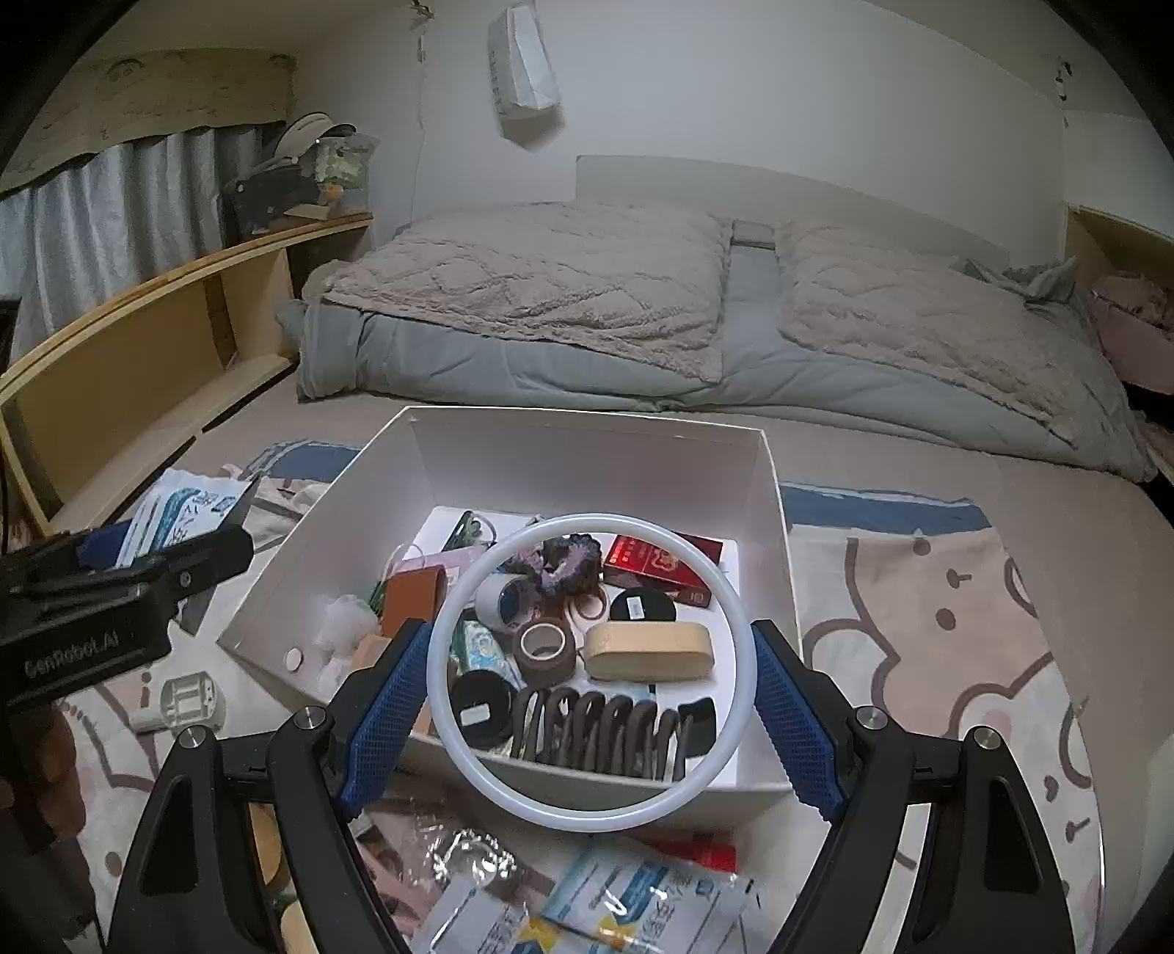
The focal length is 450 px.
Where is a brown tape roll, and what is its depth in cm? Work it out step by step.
Position in the image: (544, 650)
Edges: (518, 665), (574, 639)
Size in the image = sqrt((574 - 518)^2 + (665 - 639)^2) = 62 px
Physical size ≈ 4.0 cm
Distance from the camera = focal length * physical size / size in the image = 450 * 4.0 / 62 = 29.0 cm
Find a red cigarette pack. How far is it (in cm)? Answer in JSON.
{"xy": [633, 561], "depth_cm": 35.5}
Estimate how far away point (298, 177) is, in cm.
67.7
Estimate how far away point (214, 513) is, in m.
0.129
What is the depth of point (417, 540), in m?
0.412
